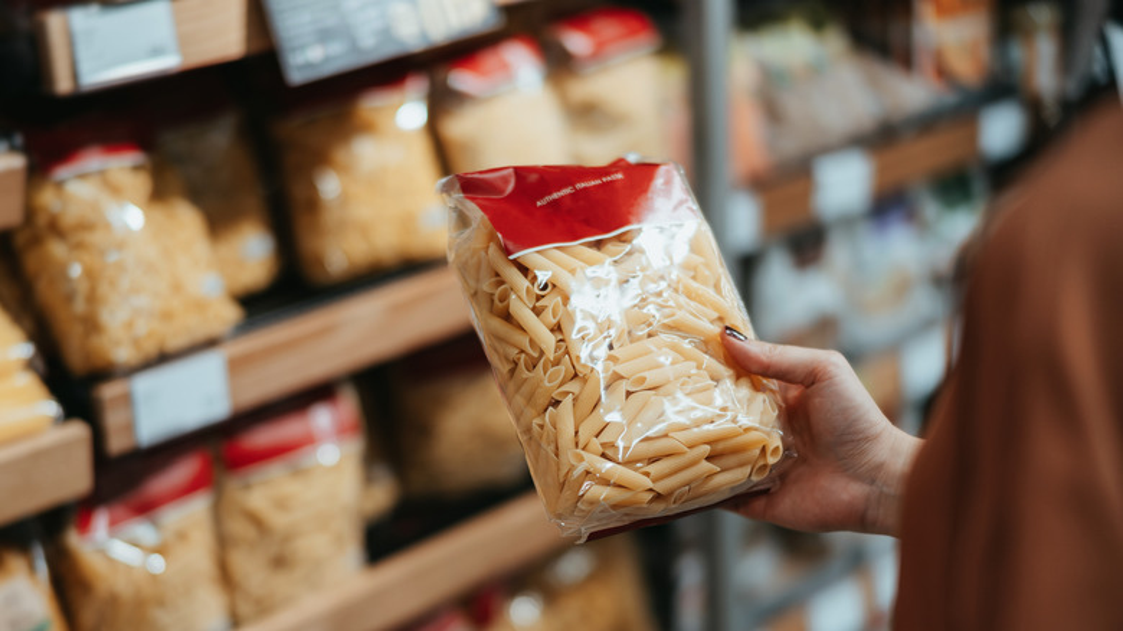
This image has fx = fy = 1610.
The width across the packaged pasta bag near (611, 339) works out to 15.4 centimeters.
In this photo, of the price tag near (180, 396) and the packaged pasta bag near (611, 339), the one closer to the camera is the packaged pasta bag.
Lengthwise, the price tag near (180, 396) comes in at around 7.8 centimeters.
